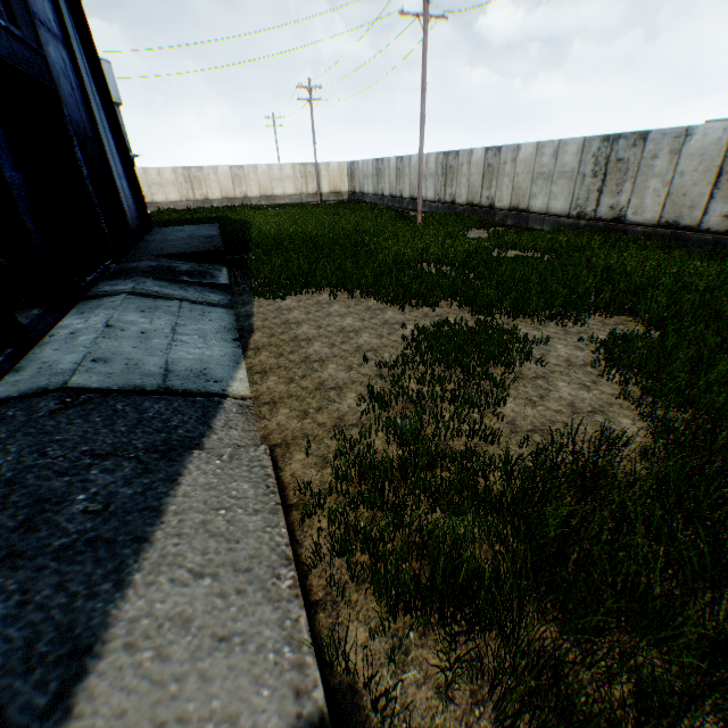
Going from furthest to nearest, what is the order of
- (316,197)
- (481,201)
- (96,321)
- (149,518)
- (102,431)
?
(316,197) → (481,201) → (96,321) → (102,431) → (149,518)

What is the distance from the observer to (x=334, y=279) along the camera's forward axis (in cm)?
1012

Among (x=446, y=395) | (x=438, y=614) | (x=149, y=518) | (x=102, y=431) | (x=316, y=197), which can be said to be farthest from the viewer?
(x=316, y=197)

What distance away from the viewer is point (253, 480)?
3668mm

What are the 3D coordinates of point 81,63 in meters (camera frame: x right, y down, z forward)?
(-10.11, -10.76, 13.02)

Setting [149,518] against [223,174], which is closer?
[149,518]

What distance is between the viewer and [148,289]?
877cm

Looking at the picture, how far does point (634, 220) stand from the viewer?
1314 centimetres

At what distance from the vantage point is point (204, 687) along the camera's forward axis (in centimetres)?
212

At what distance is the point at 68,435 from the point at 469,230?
1844 cm

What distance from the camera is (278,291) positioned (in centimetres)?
970

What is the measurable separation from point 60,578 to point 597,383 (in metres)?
6.43

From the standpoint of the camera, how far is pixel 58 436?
3773 mm

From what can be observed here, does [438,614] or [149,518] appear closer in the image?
[438,614]

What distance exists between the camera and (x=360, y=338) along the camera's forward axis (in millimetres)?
7230

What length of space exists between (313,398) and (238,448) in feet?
4.98

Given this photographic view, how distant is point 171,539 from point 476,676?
7.94 ft

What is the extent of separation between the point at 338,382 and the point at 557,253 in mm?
10637

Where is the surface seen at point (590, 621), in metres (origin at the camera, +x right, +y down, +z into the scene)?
(1.49, 1.70, 2.40)

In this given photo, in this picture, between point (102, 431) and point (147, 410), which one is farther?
point (147, 410)

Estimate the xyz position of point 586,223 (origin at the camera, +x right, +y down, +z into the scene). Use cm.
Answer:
(906, -572, 1483)

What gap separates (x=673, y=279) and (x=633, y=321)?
254cm

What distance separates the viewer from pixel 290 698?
7.02 ft
